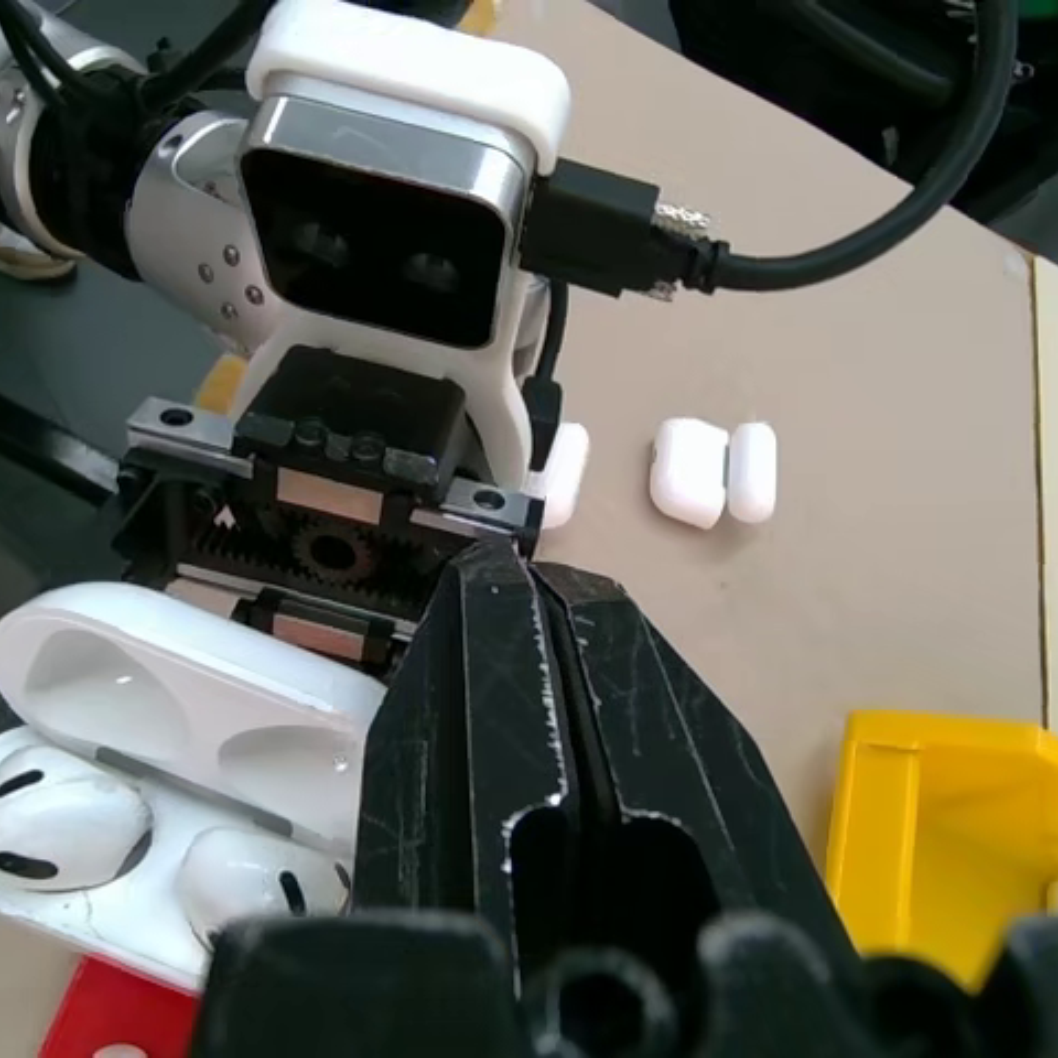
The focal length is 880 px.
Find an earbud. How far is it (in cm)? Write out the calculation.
Location: (60, 825)
Edge pixels: (29, 890), (91, 766)
Size in pixels = √((91 − 29)² + (890 − 766)²) = 139 px
True size ≈ 1.5 cm
Distance from the camera = focal length × true size / size in pixels = 880 × 1.5 / 139 = 9.5 cm
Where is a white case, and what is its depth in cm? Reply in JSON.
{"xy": [109, 666], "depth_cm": 10.0}
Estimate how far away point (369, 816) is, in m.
0.061
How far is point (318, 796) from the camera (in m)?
0.102
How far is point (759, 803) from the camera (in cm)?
6.2
